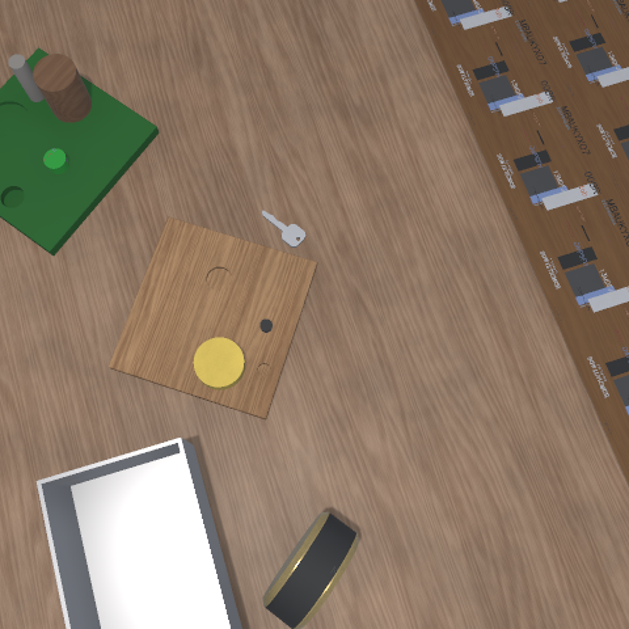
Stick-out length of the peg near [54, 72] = 0.053 m
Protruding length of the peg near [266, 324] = 0.007 m
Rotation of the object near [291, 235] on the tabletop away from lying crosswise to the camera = 40 degrees
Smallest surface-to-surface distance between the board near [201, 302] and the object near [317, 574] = 0.092 m
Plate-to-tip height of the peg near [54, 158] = 0.011 m
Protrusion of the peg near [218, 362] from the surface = 0.016 m
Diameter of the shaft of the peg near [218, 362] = 0.043 m
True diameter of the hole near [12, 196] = 0.022 m
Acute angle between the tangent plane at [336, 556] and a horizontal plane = 28 degrees
